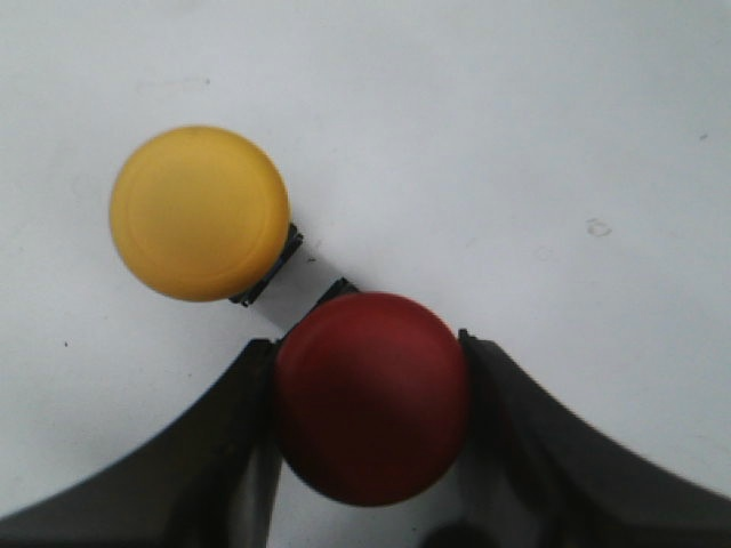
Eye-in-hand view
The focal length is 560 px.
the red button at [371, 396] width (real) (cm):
3.8
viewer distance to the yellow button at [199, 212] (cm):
12.0
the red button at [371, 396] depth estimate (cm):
10.5
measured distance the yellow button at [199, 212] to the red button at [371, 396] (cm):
5.3
